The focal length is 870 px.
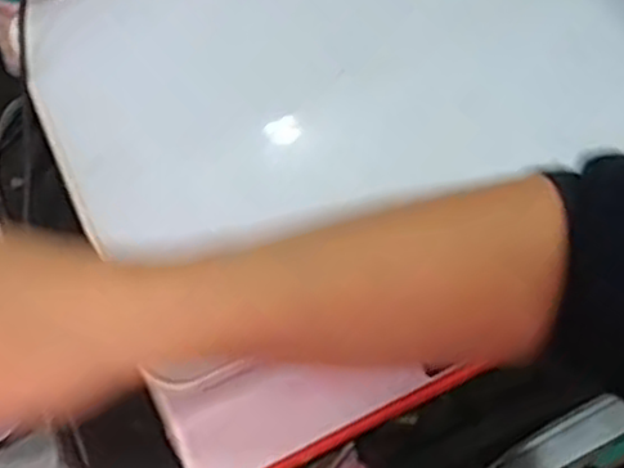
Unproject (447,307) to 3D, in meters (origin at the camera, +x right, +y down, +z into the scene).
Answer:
(0.052, 0.027, 0.338)

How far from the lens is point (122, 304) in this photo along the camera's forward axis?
0.923 feet

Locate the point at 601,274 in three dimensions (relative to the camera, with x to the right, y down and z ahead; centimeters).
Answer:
(11.6, 1.6, 35.1)

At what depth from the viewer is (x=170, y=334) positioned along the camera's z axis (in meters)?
0.29

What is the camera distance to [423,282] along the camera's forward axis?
33.0cm

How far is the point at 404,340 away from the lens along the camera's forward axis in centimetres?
34.2

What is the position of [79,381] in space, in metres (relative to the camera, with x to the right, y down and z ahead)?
(-0.070, 0.044, 0.275)

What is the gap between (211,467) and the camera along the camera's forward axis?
44.4 cm

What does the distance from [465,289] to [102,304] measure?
0.444ft

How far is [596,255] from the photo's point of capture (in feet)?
1.15

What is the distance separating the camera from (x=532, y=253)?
13.38 inches

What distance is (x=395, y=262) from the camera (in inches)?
12.77

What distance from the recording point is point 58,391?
27.3cm
